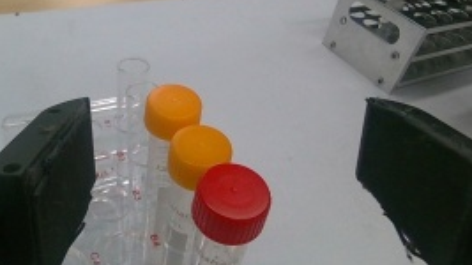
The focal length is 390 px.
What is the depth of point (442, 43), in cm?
36.3
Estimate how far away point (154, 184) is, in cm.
15.5
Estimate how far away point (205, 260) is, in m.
0.12
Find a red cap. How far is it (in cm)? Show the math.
Location: (232, 193)
Endpoints: (219, 240), (243, 167)
Apparent span = √((243 − 219)² + (240 − 167)²) = 77 px
True span ≈ 2.2 cm
Depth = focal length × true span ÷ apparent span = 390 × 2.2 ÷ 77 = 11.1 cm
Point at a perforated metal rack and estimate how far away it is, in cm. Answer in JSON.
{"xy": [430, 39], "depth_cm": 35.4}
